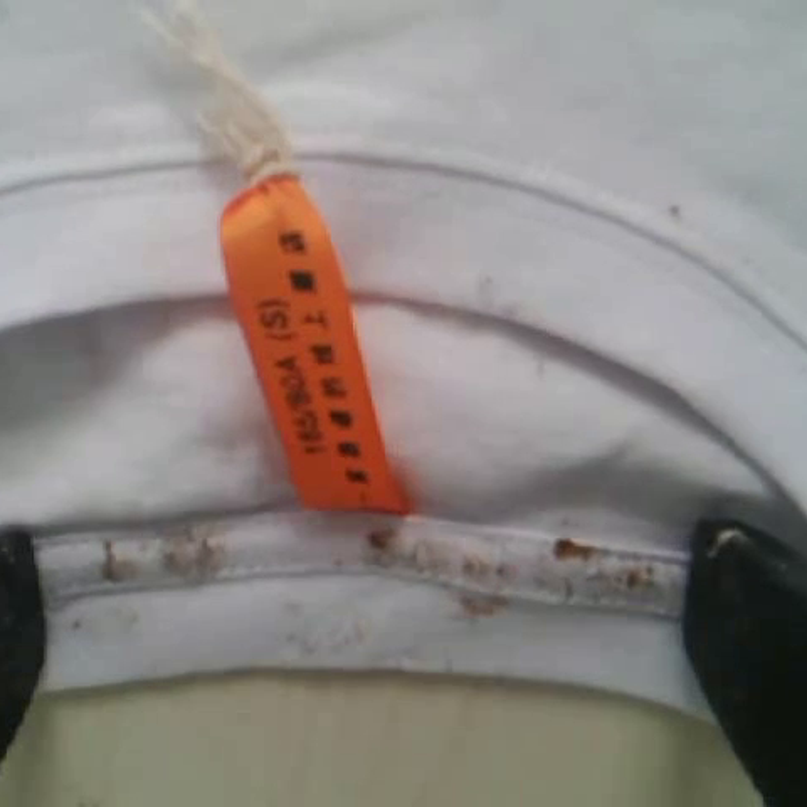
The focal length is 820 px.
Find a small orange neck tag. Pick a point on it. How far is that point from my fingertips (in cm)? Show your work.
Where the fingertips would meet: at (366, 586), depth ≈ 12.0 cm
Small orange neck tag: at (284, 278), depth ≈ 10.8 cm
Ahead = object depth − fingertip depth = 10.8 − 12.0 = -1.2 cm
Right of the fingertips ≈ -1.1 cm
Down from the fingertips ≈ -4.3 cm
Total distance = √(ahead² + right² + down²) = √((-1.2)² + (-1.1)² + (-4.3)²) = 4.6 cm
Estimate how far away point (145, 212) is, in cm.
11.2
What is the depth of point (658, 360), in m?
0.116
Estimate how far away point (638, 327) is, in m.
0.116
